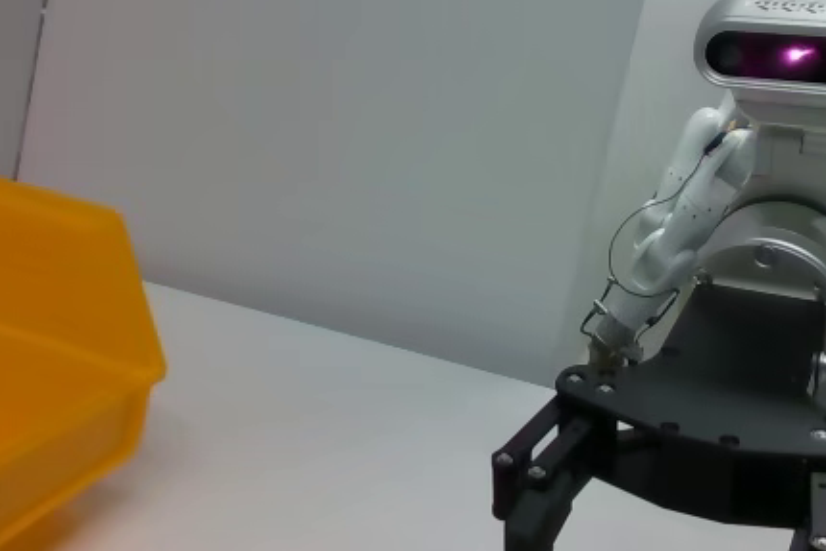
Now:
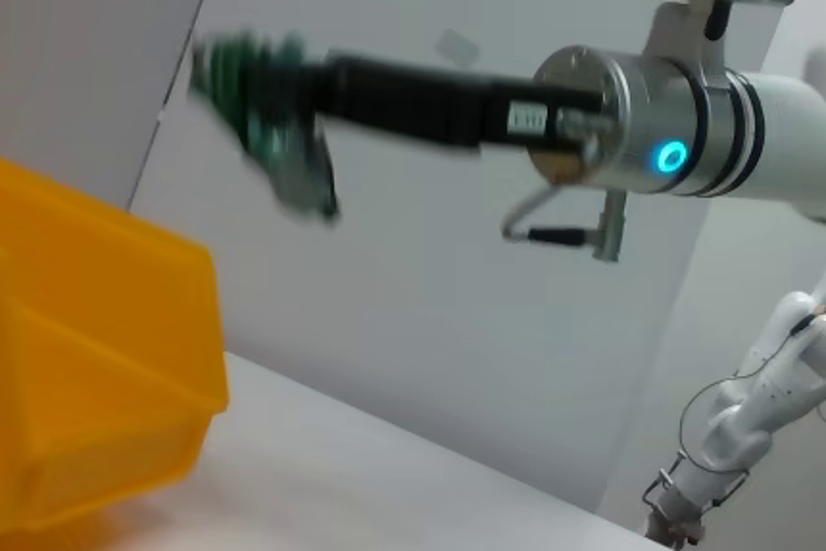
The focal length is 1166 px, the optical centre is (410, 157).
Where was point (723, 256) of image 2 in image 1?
[630, 83]
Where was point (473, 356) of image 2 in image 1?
[408, 249]
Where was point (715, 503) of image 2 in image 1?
[649, 324]
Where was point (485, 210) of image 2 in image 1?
[400, 100]
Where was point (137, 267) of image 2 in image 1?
[40, 241]
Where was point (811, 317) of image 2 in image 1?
[723, 134]
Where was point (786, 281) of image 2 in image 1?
[693, 99]
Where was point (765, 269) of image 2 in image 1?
[672, 90]
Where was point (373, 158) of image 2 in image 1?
[275, 61]
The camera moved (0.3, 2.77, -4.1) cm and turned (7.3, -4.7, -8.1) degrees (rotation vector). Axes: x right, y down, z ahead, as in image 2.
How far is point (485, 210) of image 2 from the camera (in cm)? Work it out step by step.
Match in image 1: (400, 100)
Lens distortion: small
With the camera's turn undone = (400, 100) rotated by (-7.3, 4.7, 8.1) degrees = (493, 254)
Disparity in y = 254 − 210 = 44 px
Pixels from centre = 254 − 157 = 97 px
Depth = (focal length × move down − pixels from centre × move ahead) ÷ disparity = (1166 × 2.77 − 97 × (-4.1)) ÷ 44 = (3229.82 − (-397.7)) ÷ 44 = 3627.52 ÷ 44 = 82.4 cm
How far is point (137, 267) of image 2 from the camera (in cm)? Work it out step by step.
Match in image 1: (40, 241)
Lens distortion: small
With the camera's turn undone = (40, 241) rotated by (-7.3, 4.7, 8.1) degrees = (120, 342)
Disparity in y = 342 − 267 = 75 px
Pixels from centre = 342 − 157 = 185 px
Depth = (focal length × move down − pixels from centre × move ahead) ÷ disparity = (1166 × 2.77 − 185 × (-4.1)) ÷ 75 = (3229.82 − (-758.5)) ÷ 75 = 3988.32 ÷ 75 = 53.2 cm
